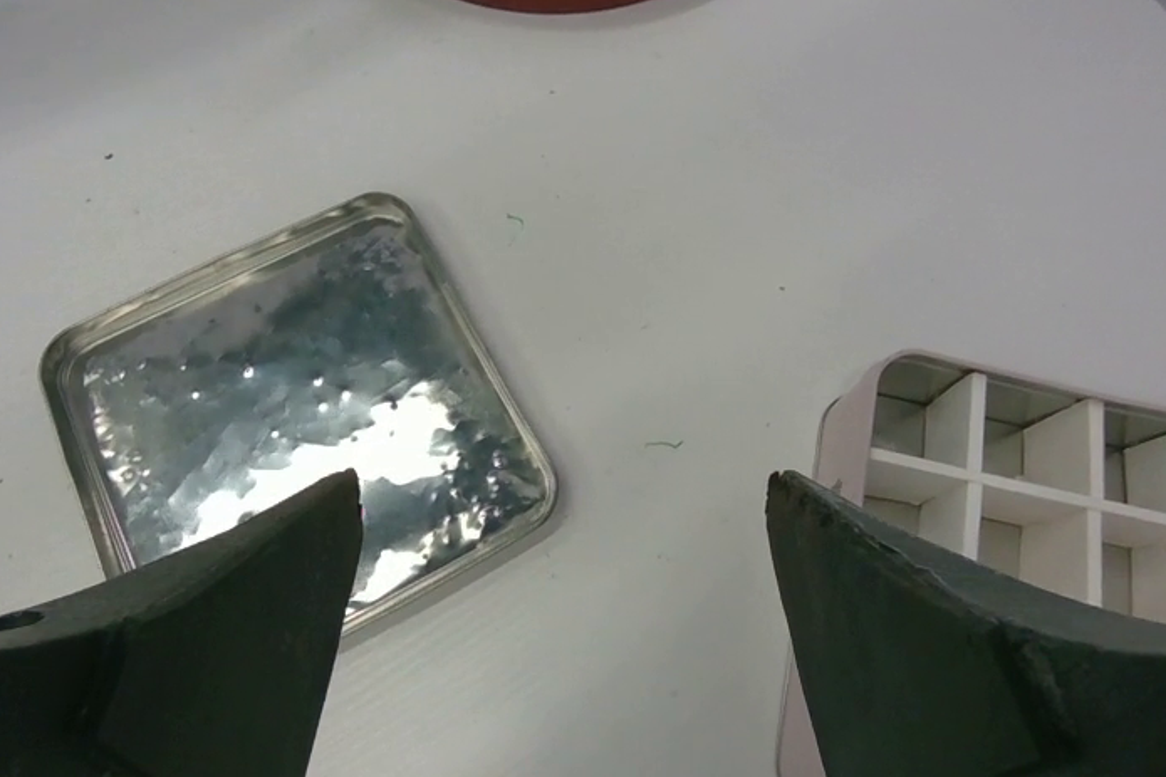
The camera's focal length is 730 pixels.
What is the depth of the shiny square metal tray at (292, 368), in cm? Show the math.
True size ≈ 18.8 cm
Edge pixels: (94, 535), (484, 348)
Apparent size = √((484 − 94)² + (535 − 348)²) = 433 px
Distance from the camera = focal length × true size / apparent size = 730 × 18.8 / 433 = 31.7 cm
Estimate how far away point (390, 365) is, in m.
0.338
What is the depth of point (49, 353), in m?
0.332
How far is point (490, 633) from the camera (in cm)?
30.4
